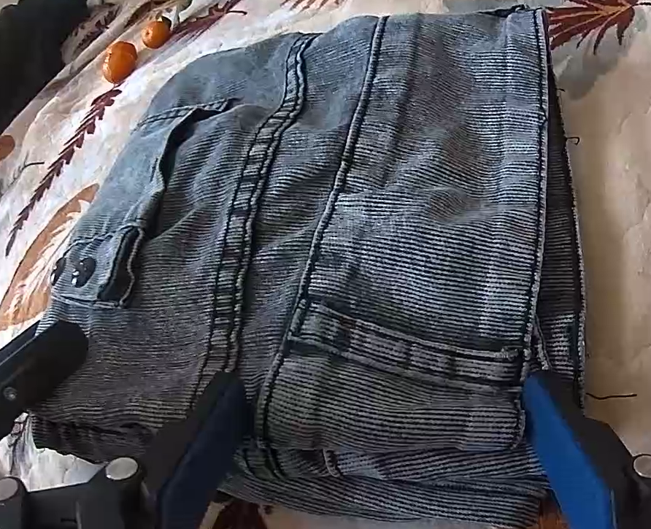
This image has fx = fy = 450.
the surface at [181, 151]-the surface at [170, 314] closer to camera:
surface at [170, 314]
the surface at [322, 519]-the surface at [460, 446] closer to camera:
surface at [460, 446]
estimated 3D distance, the surface at [322, 519] to the surface at [498, 173] (centimetres):
13
sensor-to-surface at [560, 180] distance (centimetres):
13
the surface at [498, 173] observed depth (centimetres):
13
viewer distance to the surface at [382, 338] (centimetres):
12
